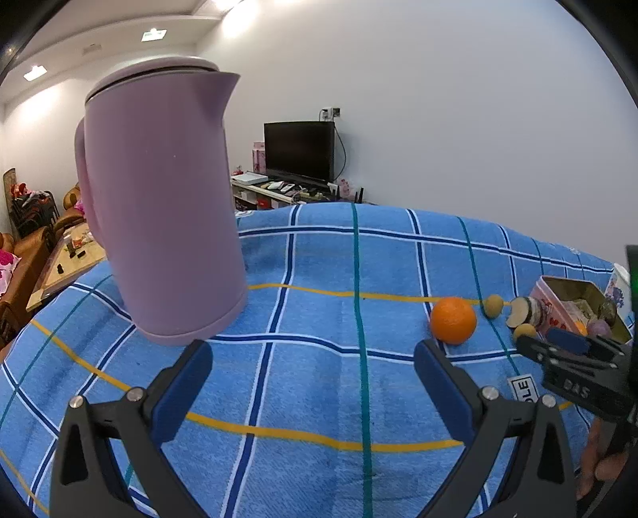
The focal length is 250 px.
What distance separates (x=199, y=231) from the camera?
167 mm

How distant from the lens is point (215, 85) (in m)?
0.119

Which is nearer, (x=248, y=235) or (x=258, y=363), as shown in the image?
(x=258, y=363)

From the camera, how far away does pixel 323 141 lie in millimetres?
1502

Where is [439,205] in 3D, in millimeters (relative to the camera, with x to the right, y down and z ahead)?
(750, -398, 1254)

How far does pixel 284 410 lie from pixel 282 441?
2.3cm

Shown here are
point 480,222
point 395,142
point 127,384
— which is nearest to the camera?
point 127,384

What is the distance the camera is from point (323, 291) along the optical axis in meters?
0.257

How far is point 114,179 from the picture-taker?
11.5cm

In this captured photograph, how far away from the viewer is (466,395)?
63mm

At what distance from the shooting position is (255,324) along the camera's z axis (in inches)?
8.43

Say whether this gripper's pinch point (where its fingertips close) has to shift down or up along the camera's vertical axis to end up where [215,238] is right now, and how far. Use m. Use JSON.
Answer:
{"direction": "up", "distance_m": 0.062}

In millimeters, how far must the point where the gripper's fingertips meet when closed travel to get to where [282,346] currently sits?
63

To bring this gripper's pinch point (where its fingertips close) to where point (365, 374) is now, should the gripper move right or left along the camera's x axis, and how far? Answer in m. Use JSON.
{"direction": "right", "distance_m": 0.041}

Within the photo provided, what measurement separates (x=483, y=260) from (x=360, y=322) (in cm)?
19.9

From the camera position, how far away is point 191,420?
131 mm

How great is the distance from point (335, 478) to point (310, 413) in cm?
4.9

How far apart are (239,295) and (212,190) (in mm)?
105

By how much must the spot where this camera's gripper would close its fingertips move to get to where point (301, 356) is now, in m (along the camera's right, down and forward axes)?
(-0.008, 0.029, 0.048)

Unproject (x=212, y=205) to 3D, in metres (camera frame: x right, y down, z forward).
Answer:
(-0.076, -0.051, 0.171)

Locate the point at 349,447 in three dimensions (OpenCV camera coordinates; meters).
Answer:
(0.023, 0.109, 0.123)

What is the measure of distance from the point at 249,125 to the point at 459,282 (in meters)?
2.672

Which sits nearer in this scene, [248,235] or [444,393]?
[444,393]

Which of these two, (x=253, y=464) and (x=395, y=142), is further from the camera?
(x=395, y=142)

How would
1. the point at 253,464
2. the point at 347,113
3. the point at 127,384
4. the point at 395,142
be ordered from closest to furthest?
the point at 253,464
the point at 127,384
the point at 395,142
the point at 347,113

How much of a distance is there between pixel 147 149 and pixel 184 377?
0.136 m

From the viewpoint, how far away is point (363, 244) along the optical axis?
278 millimetres
